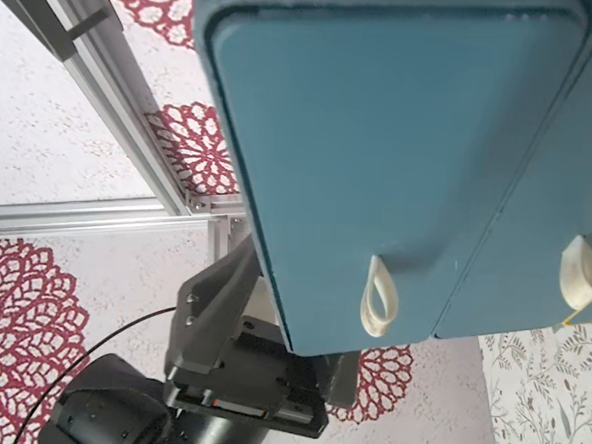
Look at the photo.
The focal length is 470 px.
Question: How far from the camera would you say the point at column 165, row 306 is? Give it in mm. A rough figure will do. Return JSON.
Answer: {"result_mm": 745}

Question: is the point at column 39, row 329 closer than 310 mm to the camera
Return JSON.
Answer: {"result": false}

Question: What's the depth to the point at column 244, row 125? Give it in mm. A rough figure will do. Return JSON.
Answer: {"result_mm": 106}

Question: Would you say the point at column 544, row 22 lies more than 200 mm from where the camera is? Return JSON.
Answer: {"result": false}

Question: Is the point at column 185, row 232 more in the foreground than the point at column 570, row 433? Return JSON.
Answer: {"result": false}

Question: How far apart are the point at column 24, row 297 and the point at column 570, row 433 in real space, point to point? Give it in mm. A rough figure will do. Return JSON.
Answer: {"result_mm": 753}

